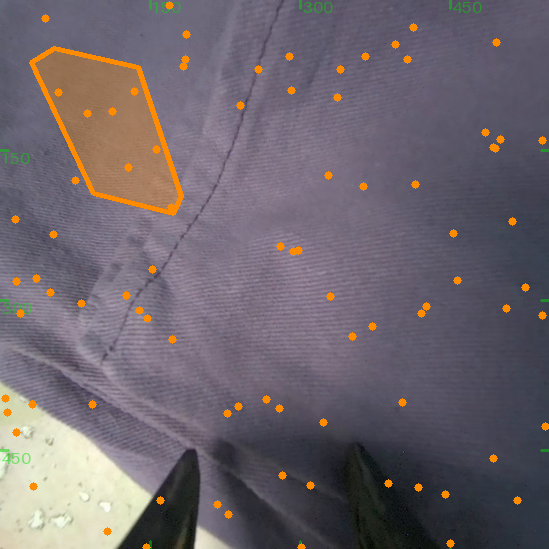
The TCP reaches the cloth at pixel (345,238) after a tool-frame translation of 26 millimeters right, 56 millimeters up and 30 millimeters forward.
